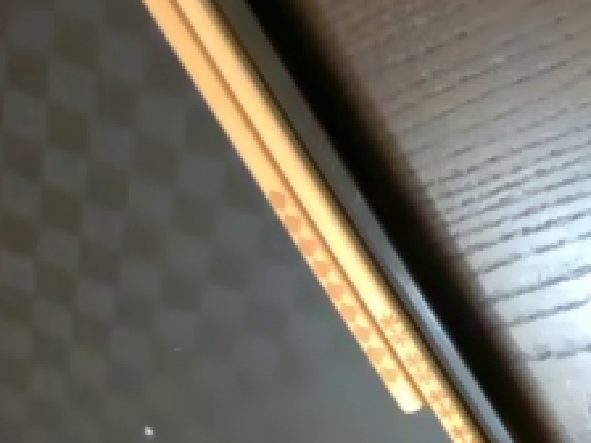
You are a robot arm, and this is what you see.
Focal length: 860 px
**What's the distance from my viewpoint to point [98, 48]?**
22.6 cm.

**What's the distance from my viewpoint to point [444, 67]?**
20.0 cm.

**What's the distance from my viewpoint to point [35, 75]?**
23.6 cm.

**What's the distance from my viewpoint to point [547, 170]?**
20.2 cm.

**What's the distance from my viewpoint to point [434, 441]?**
24.4 cm.

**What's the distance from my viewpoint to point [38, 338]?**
27.6 cm.

